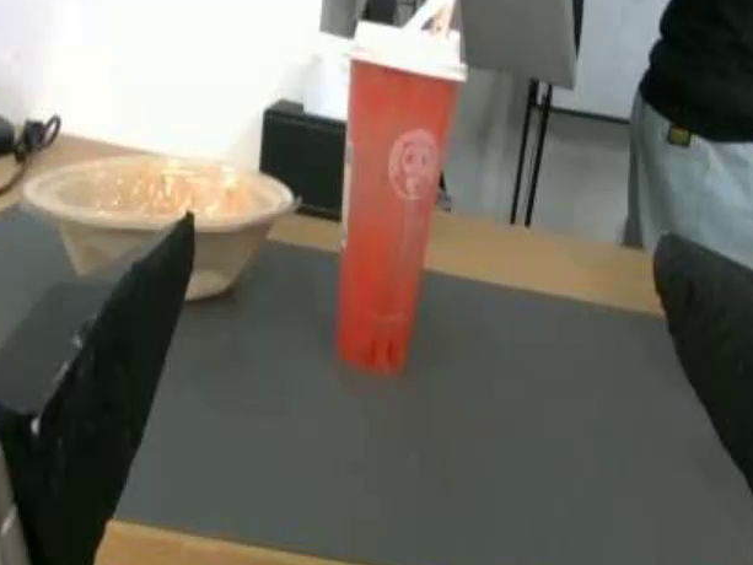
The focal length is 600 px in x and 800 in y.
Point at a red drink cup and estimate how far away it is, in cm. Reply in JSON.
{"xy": [407, 71], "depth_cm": 39.4}
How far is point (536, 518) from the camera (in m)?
0.349
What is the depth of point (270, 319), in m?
0.509
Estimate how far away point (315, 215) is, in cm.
78.9
